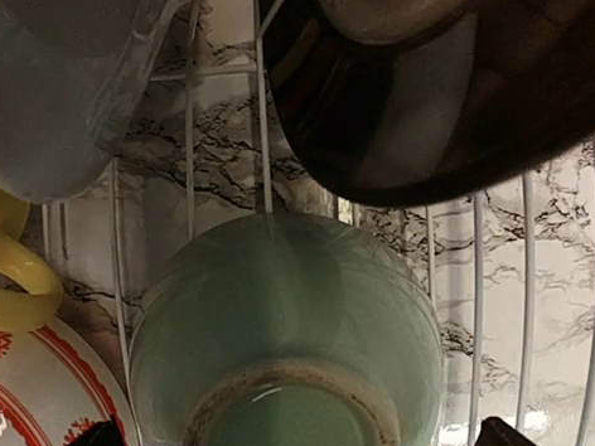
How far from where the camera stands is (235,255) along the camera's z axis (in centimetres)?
12.3

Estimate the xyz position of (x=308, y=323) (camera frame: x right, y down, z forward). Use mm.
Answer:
(3, 25, 102)

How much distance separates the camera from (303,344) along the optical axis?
0.10 metres

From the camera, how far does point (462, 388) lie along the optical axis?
0.597 ft

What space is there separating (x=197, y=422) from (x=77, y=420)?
0.06 metres

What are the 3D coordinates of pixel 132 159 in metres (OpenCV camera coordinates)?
(-0.071, -0.028, 0.174)

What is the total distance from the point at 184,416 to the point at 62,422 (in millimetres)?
58

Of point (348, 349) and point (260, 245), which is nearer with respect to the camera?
point (348, 349)

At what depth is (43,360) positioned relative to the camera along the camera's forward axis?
12.4 centimetres

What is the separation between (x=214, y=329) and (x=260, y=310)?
0.041ft

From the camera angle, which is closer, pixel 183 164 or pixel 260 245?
pixel 260 245

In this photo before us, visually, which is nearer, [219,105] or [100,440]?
[100,440]

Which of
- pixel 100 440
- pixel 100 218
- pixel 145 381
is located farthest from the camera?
pixel 100 218

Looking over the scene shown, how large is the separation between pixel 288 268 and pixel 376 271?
28 mm

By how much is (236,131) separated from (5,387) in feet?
0.44

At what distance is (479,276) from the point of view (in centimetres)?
18.2

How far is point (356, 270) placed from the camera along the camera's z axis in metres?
0.12

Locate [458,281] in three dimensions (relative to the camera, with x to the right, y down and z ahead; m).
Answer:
(0.072, 0.026, 0.181)

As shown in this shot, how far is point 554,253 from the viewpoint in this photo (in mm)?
184

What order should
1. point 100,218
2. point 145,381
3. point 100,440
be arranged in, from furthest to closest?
point 100,218 > point 145,381 > point 100,440

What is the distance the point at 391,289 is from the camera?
0.12m

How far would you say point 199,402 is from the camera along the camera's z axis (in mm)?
92

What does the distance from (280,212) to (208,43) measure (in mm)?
82
